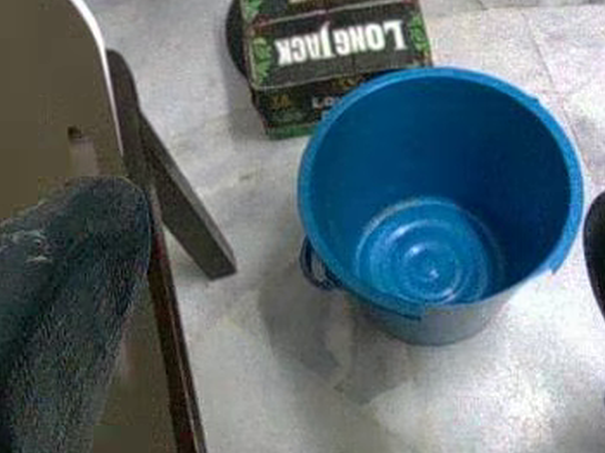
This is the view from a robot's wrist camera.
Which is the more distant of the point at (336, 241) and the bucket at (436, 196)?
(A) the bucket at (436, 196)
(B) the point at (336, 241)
A
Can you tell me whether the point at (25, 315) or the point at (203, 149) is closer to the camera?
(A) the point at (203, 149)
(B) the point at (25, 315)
B
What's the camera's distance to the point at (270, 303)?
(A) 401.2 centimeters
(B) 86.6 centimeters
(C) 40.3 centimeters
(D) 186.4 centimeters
B
